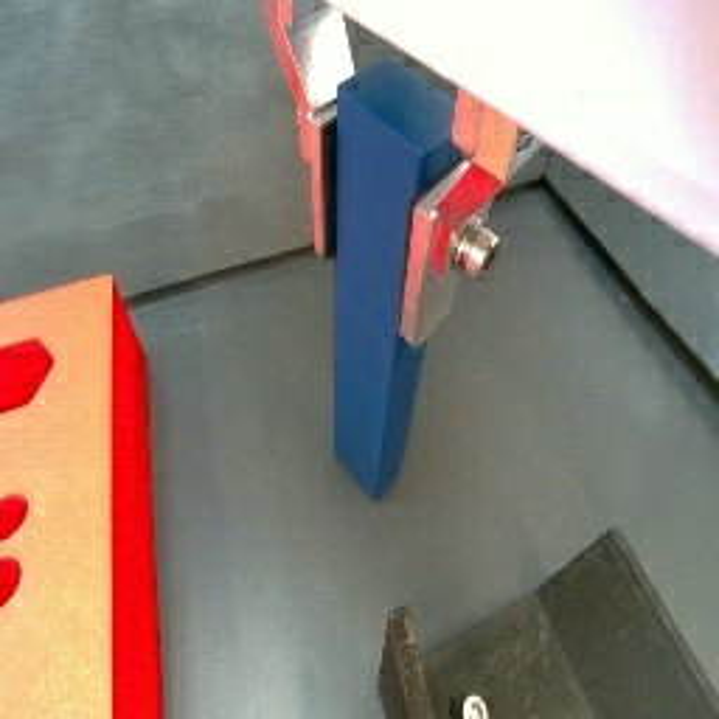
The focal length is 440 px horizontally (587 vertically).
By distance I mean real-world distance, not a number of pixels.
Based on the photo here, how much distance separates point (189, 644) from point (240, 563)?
0.108ft

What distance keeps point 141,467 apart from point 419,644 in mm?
146

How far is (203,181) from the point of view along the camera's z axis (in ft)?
0.941

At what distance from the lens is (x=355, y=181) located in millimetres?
134

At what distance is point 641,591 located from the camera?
0.167 metres

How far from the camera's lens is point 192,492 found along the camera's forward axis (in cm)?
22.6

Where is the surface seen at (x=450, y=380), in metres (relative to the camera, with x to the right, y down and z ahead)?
(0.059, 0.008, 0.261)

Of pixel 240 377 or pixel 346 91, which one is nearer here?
pixel 346 91

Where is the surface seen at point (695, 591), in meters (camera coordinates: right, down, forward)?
(0.159, 0.079, 0.202)

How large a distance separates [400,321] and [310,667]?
0.120 meters

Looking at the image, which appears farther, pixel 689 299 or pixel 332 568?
pixel 689 299

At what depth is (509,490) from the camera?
0.227 m

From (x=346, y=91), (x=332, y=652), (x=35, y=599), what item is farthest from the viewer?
(x=332, y=652)

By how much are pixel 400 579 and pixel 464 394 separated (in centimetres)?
9.1

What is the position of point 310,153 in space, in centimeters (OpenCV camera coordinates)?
(-1.3, -4.9, 13.8)

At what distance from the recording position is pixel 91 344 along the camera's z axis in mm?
209

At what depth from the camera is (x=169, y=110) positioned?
277 millimetres

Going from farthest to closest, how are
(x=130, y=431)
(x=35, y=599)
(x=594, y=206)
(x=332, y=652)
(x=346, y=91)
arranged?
(x=594, y=206)
(x=130, y=431)
(x=332, y=652)
(x=35, y=599)
(x=346, y=91)

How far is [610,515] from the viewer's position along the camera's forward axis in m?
0.220

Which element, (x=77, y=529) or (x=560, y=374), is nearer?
(x=77, y=529)

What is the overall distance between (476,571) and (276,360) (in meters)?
0.143

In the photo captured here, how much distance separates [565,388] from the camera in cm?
25.8

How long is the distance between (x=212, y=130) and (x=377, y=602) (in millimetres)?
236
